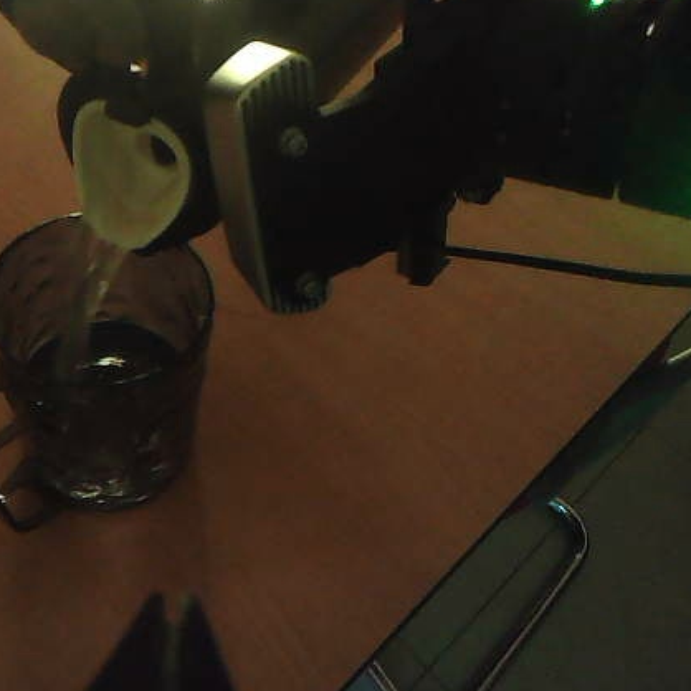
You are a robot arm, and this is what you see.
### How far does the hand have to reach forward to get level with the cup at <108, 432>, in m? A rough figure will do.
Close to 0.14 m.

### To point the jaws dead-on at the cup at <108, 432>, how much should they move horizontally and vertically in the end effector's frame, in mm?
The gripper should go 38 mm to the left and 80 mm down.

